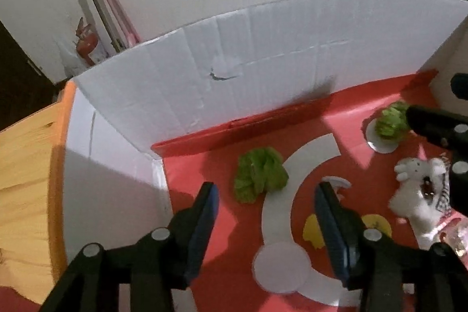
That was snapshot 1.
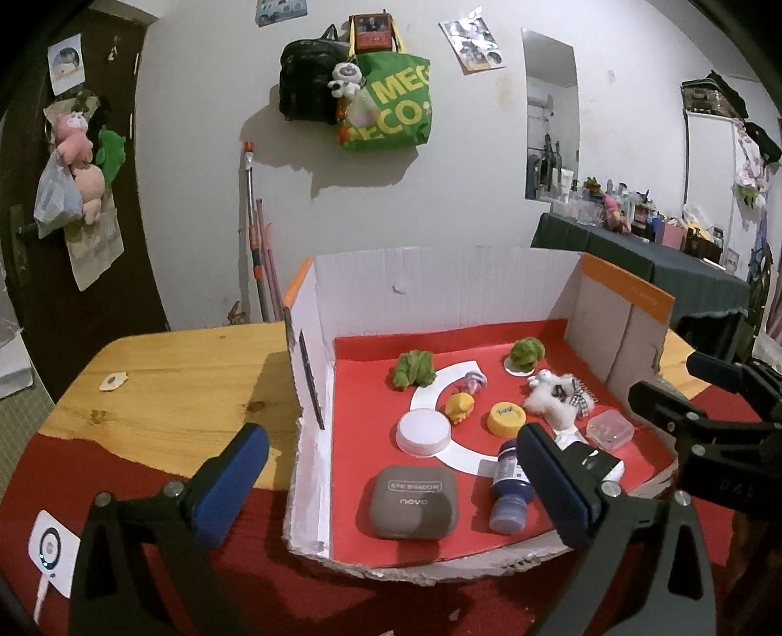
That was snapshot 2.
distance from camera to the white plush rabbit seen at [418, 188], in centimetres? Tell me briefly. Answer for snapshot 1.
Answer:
Roughly 15.8 centimetres.
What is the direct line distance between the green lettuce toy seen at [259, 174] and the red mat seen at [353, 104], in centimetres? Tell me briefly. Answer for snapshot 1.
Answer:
Just about 9.8 centimetres.
